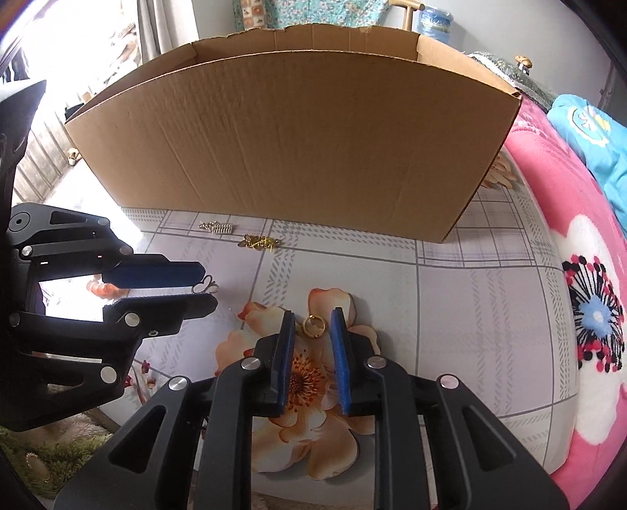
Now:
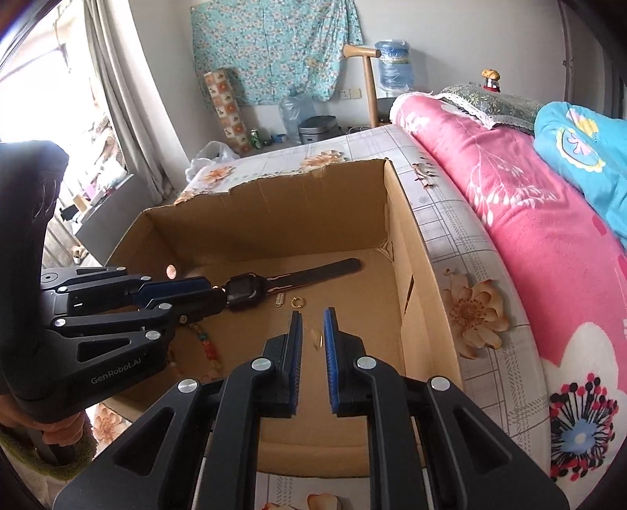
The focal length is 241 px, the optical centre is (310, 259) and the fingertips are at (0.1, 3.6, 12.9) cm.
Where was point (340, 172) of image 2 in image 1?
[381, 34]
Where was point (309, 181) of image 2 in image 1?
[355, 34]
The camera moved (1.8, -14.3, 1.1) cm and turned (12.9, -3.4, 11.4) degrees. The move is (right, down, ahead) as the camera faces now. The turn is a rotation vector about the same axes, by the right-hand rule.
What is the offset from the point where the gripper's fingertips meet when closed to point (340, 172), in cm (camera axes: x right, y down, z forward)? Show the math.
In image 1: (381, 34)
Lens distortion: too large to triangulate
Depth ≈ 21.2 cm
Right of the camera ≈ 2.8 cm
Down from the camera ≈ -8.0 cm
Offset = (right, down, depth) - fingertips = (2.8, -8.0, 21.2) - (0.1, 3.6, 12.9) = (2.7, -11.6, 8.3) cm
Would closing now pinch that exact spot? no
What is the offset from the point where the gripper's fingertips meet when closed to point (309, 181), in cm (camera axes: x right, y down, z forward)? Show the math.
In image 1: (355, 34)
Lens distortion: too large to triangulate
Depth ≈ 22.2 cm
Right of the camera ≈ -0.1 cm
Down from the camera ≈ -7.5 cm
Offset = (right, down, depth) - fingertips = (-0.1, -7.5, 22.2) - (0.1, 3.6, 12.9) = (-0.2, -11.1, 9.3) cm
Would closing now pinch that exact spot? no
